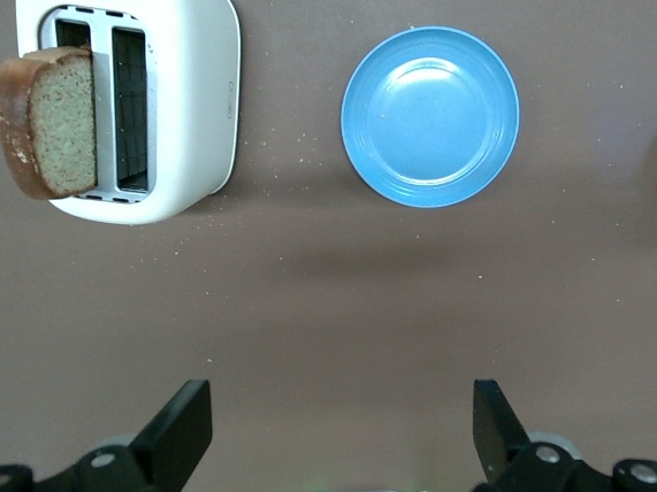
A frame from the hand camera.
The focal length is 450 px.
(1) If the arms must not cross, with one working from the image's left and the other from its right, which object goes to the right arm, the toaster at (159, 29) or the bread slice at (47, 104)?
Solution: The toaster.
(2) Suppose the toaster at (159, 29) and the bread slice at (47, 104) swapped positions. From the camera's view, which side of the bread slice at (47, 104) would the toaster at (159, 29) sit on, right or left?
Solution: Left.
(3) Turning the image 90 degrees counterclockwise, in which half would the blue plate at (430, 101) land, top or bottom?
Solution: Top.
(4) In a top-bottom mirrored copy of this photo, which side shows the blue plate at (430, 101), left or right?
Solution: Right.
